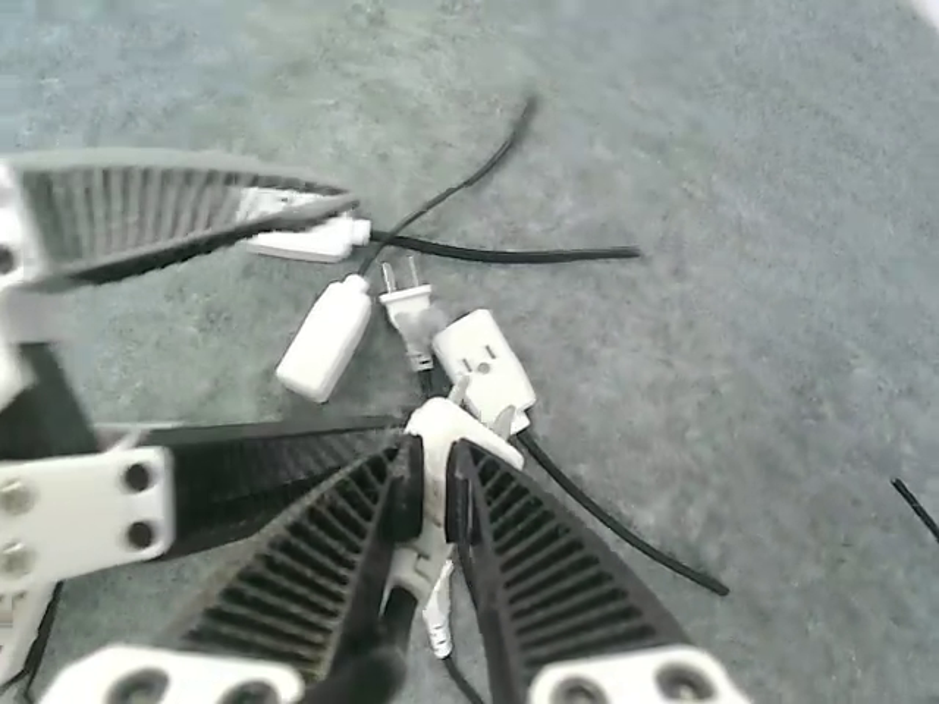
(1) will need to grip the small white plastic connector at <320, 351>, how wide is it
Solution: Around 2.4 cm.
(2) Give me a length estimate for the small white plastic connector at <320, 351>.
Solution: Around 5.7 cm.
